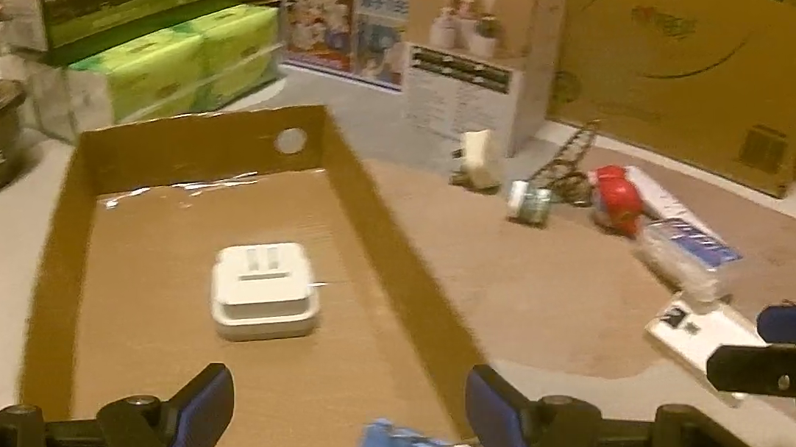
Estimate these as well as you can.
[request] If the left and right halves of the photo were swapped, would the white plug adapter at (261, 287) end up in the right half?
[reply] Yes.
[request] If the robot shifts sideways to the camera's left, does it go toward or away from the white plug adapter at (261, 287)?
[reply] Toward.
